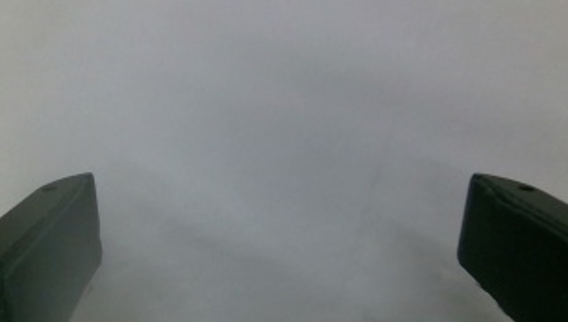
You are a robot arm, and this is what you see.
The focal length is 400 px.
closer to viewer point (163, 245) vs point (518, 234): point (518, 234)
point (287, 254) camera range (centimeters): 11.6
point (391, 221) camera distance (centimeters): 12.4
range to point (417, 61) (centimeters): 15.5
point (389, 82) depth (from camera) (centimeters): 15.0
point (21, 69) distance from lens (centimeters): 13.9
